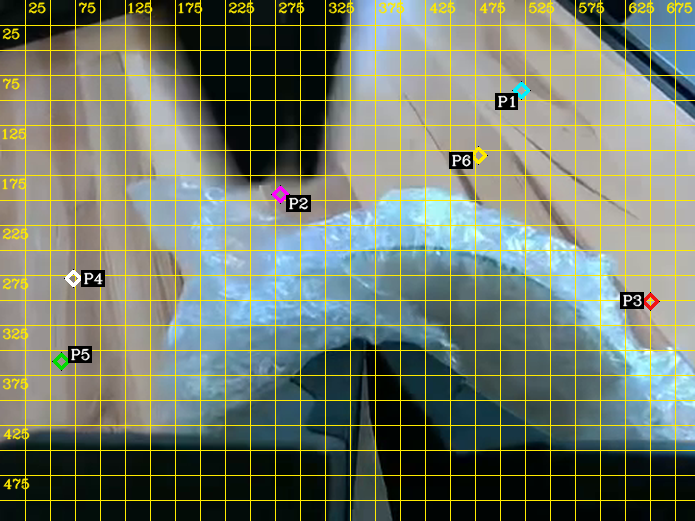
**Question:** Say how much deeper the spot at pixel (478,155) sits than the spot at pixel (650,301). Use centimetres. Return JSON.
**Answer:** {"answer_cm": 3.7}

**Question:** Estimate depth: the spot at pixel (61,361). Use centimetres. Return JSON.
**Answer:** {"answer_cm": 17.9}

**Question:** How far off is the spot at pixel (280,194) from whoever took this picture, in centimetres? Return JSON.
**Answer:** {"answer_cm": 21.5}

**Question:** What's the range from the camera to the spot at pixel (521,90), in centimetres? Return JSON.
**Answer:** {"answer_cm": 24.1}

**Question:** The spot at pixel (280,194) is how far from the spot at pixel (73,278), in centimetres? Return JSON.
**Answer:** {"answer_cm": 9.8}

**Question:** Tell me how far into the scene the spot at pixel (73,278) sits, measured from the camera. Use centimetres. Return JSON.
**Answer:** {"answer_cm": 19.6}

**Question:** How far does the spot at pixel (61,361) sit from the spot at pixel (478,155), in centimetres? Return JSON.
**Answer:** {"answer_cm": 20.0}

